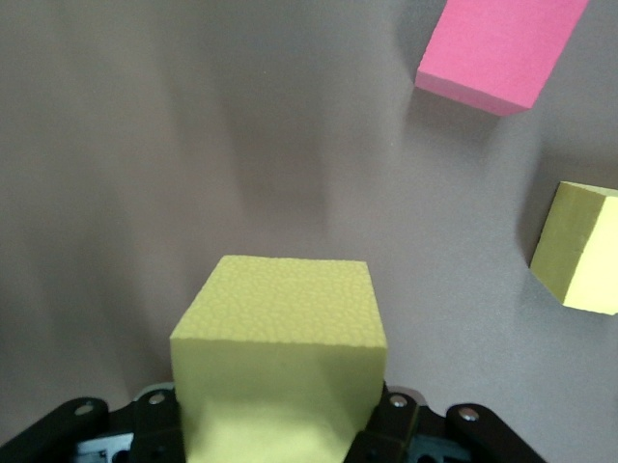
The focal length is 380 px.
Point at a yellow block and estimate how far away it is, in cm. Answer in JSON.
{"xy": [280, 352], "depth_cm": 10.4}
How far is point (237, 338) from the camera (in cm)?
10.4
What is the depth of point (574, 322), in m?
0.260
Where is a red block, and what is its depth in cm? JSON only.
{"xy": [496, 52], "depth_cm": 17.9}
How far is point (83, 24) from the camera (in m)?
0.283
